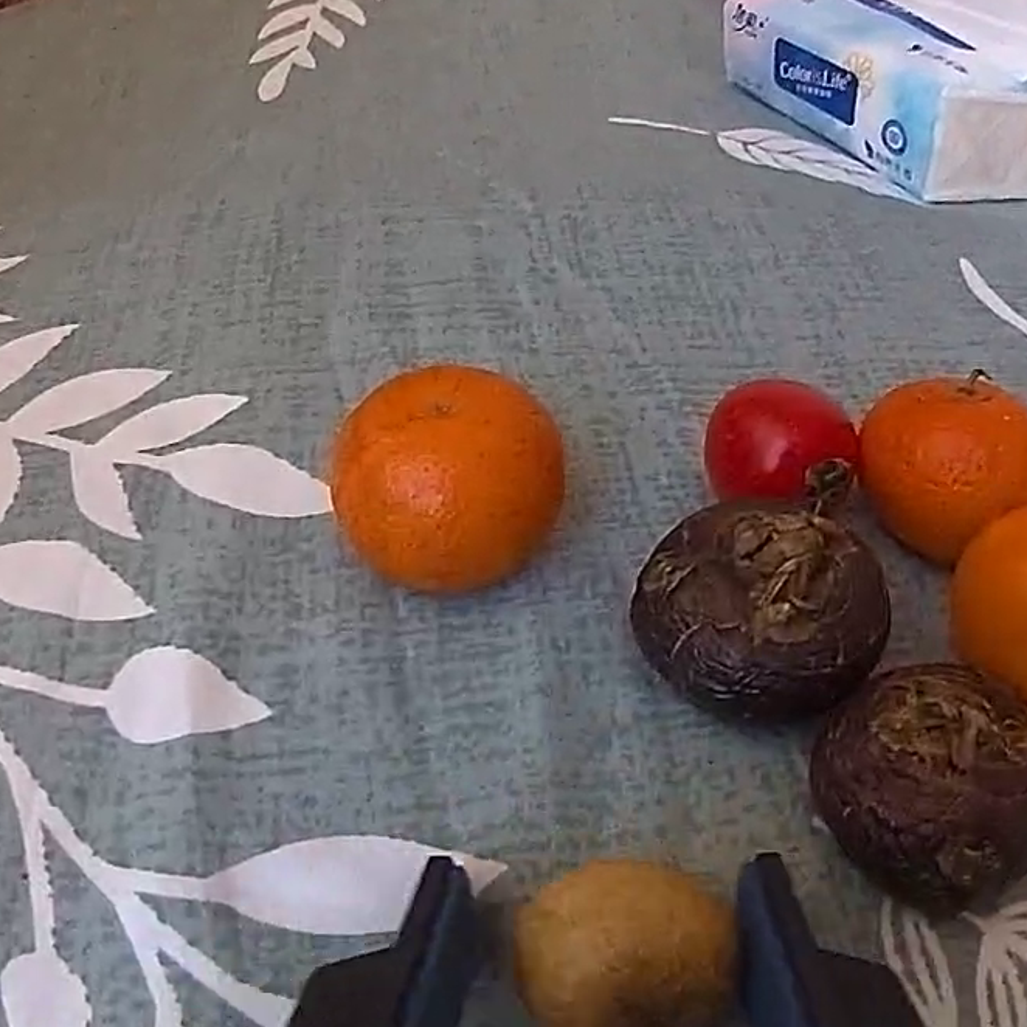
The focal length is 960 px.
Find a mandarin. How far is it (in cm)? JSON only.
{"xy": [449, 495], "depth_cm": 14.4}
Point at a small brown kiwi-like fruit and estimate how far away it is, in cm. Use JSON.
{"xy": [625, 975], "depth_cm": 10.5}
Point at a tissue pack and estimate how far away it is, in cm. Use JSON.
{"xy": [906, 96], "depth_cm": 26.3}
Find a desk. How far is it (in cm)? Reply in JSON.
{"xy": [456, 205], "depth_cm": 24.6}
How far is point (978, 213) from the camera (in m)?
0.281
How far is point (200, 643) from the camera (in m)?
0.149
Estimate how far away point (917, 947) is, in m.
0.129
